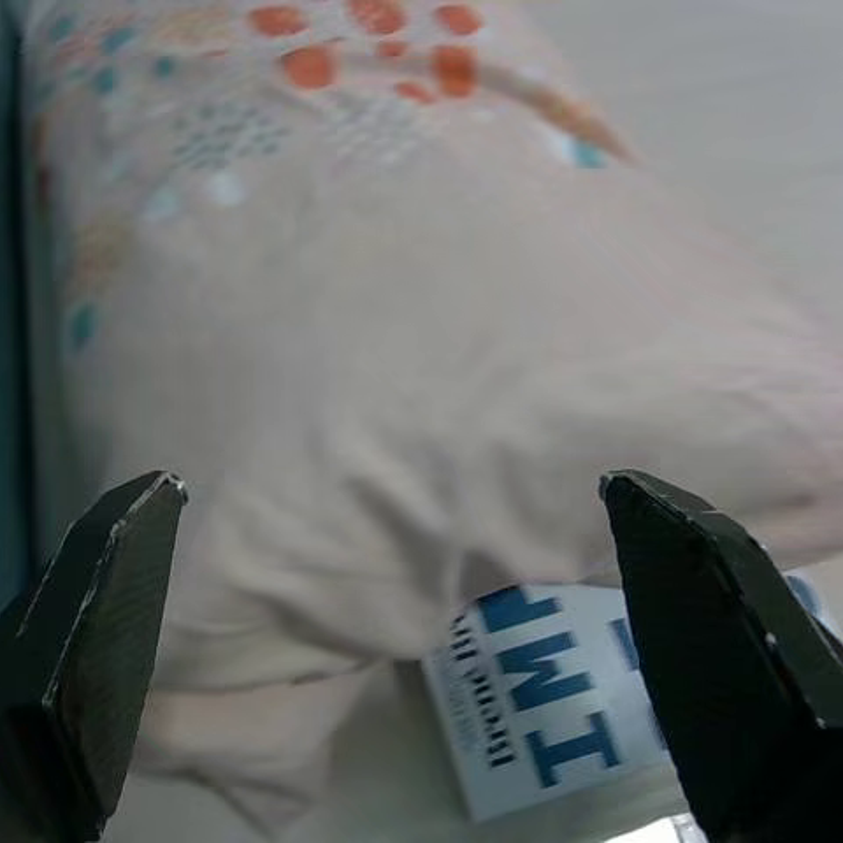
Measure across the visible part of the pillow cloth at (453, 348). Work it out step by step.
True span ≈ 34.7 cm
Endpoints: (75, 432), (768, 280)
Apparent span = sqrt((768 - 75)^2 + (432 - 280)^2) = 709 px
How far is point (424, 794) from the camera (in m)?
0.350
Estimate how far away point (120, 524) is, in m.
0.086
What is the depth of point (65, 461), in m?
0.384
